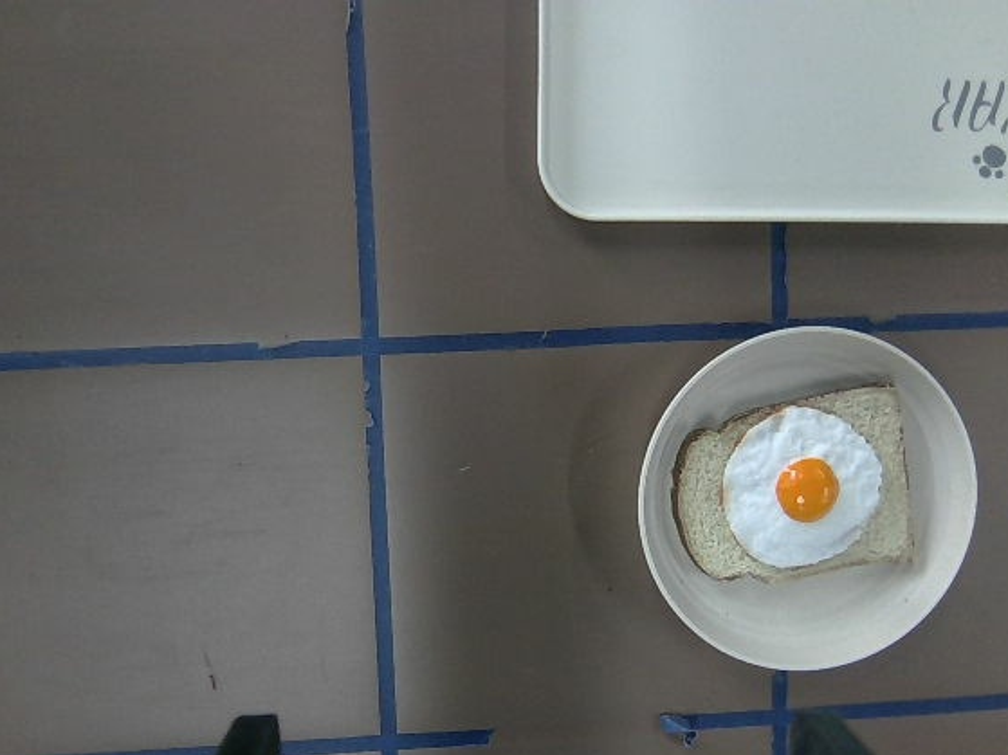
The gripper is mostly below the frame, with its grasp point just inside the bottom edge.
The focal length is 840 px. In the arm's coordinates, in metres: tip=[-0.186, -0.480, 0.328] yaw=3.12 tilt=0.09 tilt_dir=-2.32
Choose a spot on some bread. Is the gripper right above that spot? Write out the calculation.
Bread: pixel (868, 406)
Going straight down, the gripper lands at: (456, 506)
Error right in the picture ~ 0.236 m
Error up in the picture ~ 0.055 m
Picture right, in the arm's axes = (cos(yaw), sin(yaw)) = (cos(3.12), sin(3.12)) = (-1.000, 0.022)
Picture up, in the arm's axes = (-sin(yaw), cos(yaw)) = (-0.022, -1.000)
Move = error right * picture right + error up * picture up = 0.236 * (-1.000, 0.022) + 0.055 * (-0.022, -1.000) = (-0.237, -0.050) m
New position = tip + move = (-0.186, -0.480) + (-0.237, -0.050) = (-0.423, -0.530) m
Length of the move = sqrt((-0.237)**2 + (-0.050)**2) = 0.242 m
Lined up (within 0.02 m)? 0.242 >= 0.02, so no
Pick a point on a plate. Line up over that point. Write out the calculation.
Plate: pixel (824, 620)
Going straight down, the gripper lands at: (456, 506)
Error right in the picture ~ 0.219 m
Error up in the picture ~ -0.073 m
Picture right, in the arm's axes = (cos(yaw), sin(yaw)) = (cos(3.12), sin(3.12)) = (-1.000, 0.022)
Picture up, in the arm's axes = (-sin(yaw), cos(yaw)) = (-0.022, -1.000)
Move = error right * picture right + error up * picture up = 0.219 * (-1.000, 0.022) + (-0.073) * (-0.022, -1.000) = (-0.217, 0.078) m
New position = tip + move = (-0.186, -0.480) + (-0.217, 0.078) = (-0.403, -0.402) m
Length of the move = sqrt((-0.217)**2 + 0.078**2) = 0.231 m
Already lined up (within 0.02 m)? 0.231 >= 0.02, so no
